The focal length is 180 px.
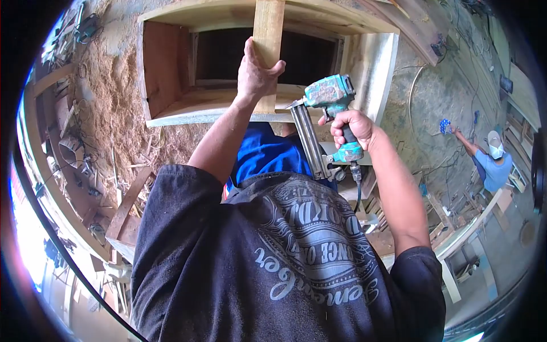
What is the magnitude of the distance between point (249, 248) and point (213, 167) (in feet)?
0.516

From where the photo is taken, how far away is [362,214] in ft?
3.959

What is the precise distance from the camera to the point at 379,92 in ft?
1.349

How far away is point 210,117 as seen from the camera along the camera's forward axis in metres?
0.415

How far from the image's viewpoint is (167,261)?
15.2 centimetres

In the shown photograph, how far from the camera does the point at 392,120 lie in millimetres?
1246

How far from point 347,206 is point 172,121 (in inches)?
19.25

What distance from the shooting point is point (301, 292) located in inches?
6.12

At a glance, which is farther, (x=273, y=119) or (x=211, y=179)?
(x=273, y=119)

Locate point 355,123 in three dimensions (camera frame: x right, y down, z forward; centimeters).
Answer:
(15.5, -10.0, 32.3)

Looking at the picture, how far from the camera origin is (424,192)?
1.624m

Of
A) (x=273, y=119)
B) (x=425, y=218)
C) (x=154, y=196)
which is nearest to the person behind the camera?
(x=154, y=196)

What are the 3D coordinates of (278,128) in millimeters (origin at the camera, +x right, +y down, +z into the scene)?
(-12, -314, 1213)

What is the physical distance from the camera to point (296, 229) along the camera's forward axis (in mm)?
273

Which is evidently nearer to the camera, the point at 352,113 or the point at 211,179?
the point at 211,179

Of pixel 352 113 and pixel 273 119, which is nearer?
pixel 352 113

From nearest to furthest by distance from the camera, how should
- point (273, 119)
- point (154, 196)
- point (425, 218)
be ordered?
point (154, 196) < point (425, 218) < point (273, 119)

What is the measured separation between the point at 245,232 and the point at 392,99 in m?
1.451

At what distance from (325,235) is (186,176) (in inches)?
9.18

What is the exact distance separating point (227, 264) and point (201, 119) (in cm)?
37.4

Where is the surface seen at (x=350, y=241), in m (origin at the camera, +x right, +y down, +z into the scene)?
(0.112, 0.109, 0.246)

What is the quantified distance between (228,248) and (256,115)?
1.100 ft

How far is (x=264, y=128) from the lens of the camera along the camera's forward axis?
0.571 meters
